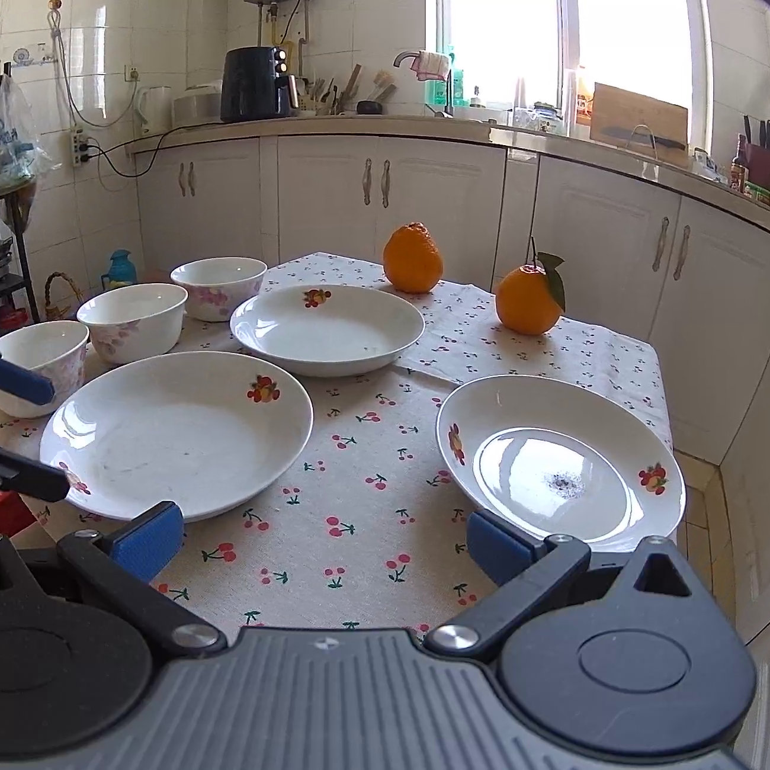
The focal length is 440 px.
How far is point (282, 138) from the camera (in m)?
1.247
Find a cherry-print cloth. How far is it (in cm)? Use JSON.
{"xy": [359, 538], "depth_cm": 23.5}
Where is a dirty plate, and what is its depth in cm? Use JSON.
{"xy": [323, 330], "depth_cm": 46.2}
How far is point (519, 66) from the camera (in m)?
1.156
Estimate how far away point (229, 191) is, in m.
1.473
